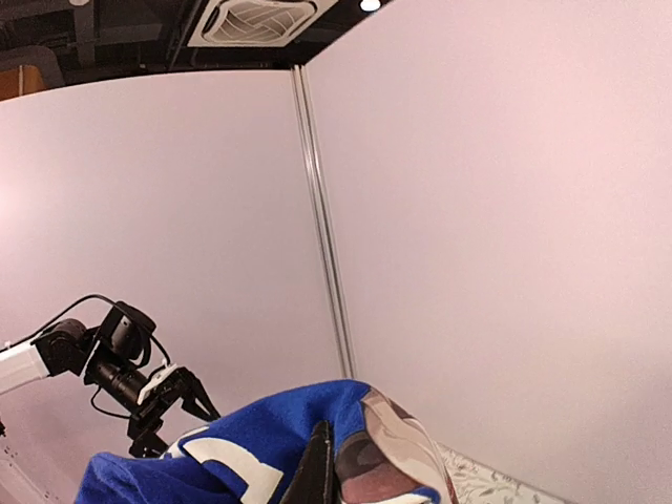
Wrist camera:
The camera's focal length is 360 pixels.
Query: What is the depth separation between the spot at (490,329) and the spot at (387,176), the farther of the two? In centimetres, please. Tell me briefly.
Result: Around 12.6 centimeters, I think.
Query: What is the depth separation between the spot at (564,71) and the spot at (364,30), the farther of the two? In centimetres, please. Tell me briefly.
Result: Around 27.1 centimeters, I think.
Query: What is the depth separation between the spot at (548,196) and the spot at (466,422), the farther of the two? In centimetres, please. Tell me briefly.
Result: Around 20.9 centimeters, I think.
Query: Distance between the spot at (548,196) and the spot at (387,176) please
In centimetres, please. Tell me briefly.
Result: approx 32.6 centimeters
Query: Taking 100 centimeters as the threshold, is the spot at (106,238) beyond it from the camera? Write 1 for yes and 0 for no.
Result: 0
